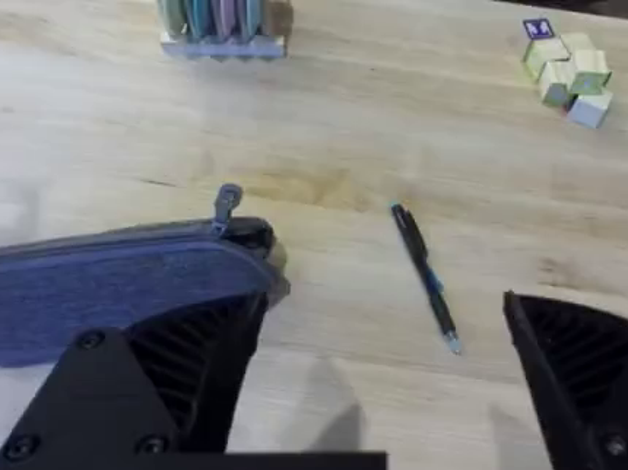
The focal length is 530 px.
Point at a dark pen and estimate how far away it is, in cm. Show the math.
Pixel: (418, 250)
Edges: (398, 204), (460, 352)
Size in the image = √((460 - 398)² + (352 - 204)²) = 160 px
True size ≈ 14.4 cm
Depth = focal length × true size / size in the image = 530 × 14.4 / 160 = 47.7 cm
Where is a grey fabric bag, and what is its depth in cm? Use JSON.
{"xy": [18, 297], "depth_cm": 36.1}
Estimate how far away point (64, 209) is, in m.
0.478
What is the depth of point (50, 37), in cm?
56.8
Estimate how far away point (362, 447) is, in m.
0.403
